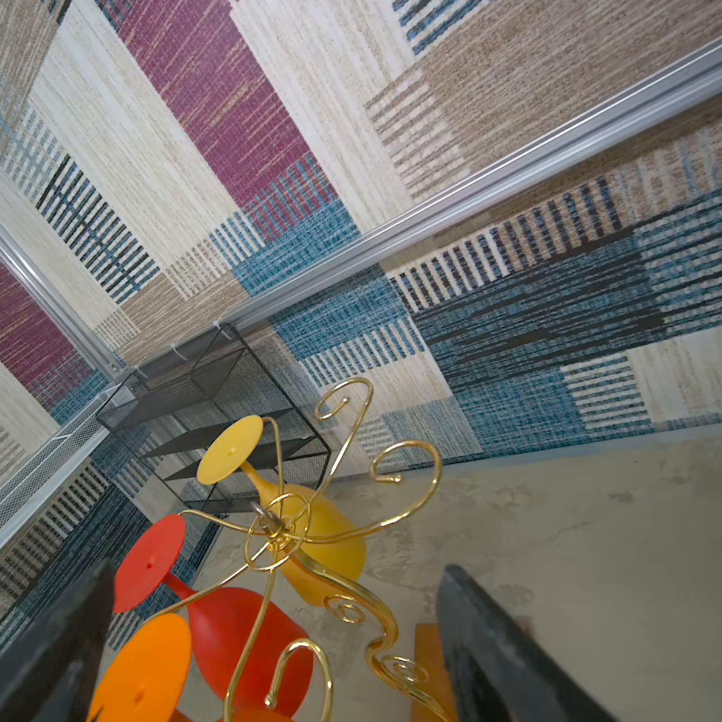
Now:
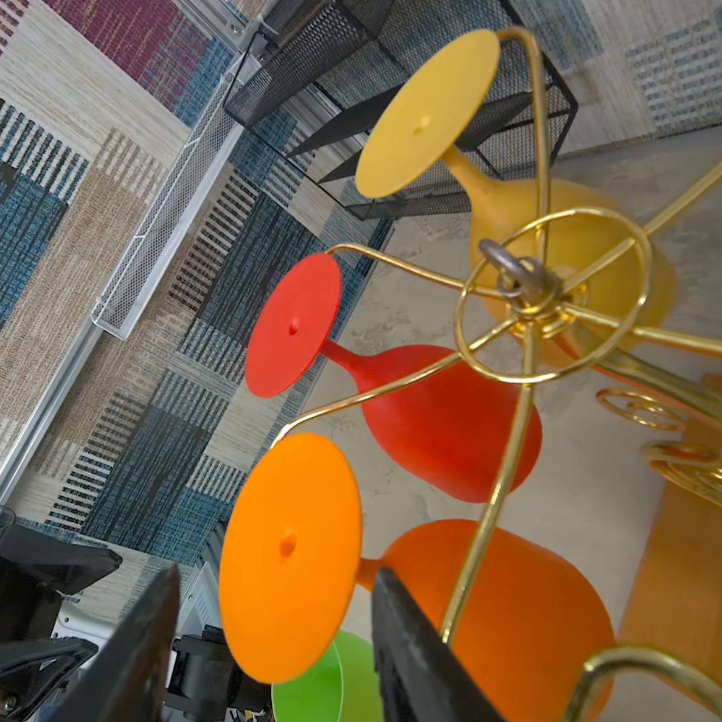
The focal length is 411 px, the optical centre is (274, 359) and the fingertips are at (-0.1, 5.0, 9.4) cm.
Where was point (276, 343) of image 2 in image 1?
[136, 574]
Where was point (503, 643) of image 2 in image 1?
out of view
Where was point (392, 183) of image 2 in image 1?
[216, 477]
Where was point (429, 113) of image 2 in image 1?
[235, 446]
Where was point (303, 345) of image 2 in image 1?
[154, 575]
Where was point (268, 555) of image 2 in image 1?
[126, 702]
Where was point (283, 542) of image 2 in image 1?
[136, 694]
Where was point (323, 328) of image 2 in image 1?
[167, 565]
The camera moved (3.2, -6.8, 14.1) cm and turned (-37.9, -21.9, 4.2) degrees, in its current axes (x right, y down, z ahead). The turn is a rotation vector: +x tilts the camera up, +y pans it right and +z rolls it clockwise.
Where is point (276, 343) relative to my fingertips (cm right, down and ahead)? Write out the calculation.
Same point in image 1: (136, 574)
Lens distortion: small, but non-square pixels can throw off triangulation
Depth ≈ 21.7 cm
Right of the camera = (x - centre x) * depth / focal length = (276 - 274) * 21.7 / 411 = 0.1 cm
Down from the camera = (y - centre y) * depth / focal length = (343 - 359) * 21.7 / 411 = -0.8 cm
From the fingertips = (right, down, depth) - fingertips = (0.1, -0.8, 21.7) - (-0.1, 5.0, 9.4) = (0.2, -5.8, 12.3) cm
Is that point where the fingertips would close? no
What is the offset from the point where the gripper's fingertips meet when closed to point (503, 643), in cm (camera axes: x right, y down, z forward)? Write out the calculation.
Same point in image 1: out of view, so can't triangulate
Depth ≈ 16.1 cm
Right of the camera ≈ 9.0 cm
Down from the camera ≈ 10.4 cm
From the fingertips = (right, down, depth) - fingertips = (9.0, 10.4, 16.1) - (-0.1, 5.0, 9.4) = (9.1, 5.4, 6.7) cm
Is that point where the fingertips would close? no
